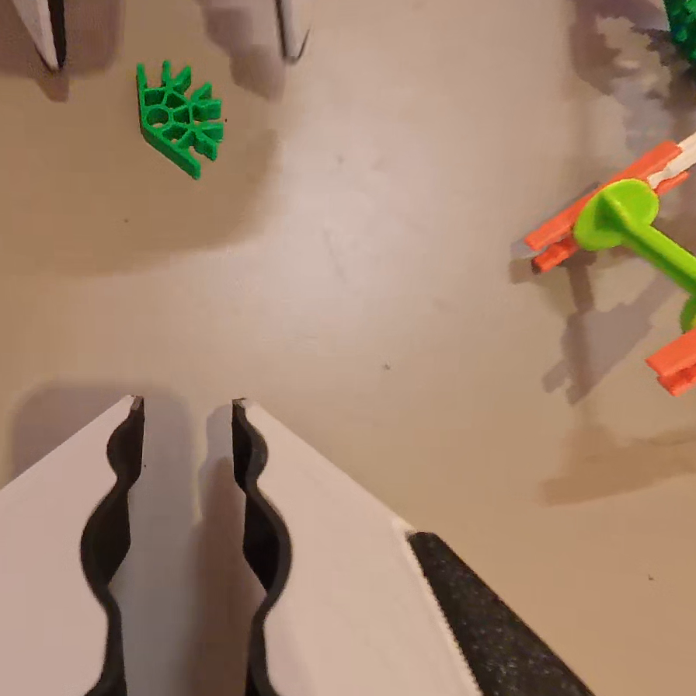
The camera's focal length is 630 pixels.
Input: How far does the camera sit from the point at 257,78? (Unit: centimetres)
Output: 20.7 cm
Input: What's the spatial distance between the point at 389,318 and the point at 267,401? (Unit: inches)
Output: 1.7 in
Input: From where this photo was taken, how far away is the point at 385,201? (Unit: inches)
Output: 7.9 in
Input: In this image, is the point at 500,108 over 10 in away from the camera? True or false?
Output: false
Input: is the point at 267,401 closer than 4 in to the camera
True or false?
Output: false
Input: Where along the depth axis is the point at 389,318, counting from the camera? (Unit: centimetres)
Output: 18.8 cm
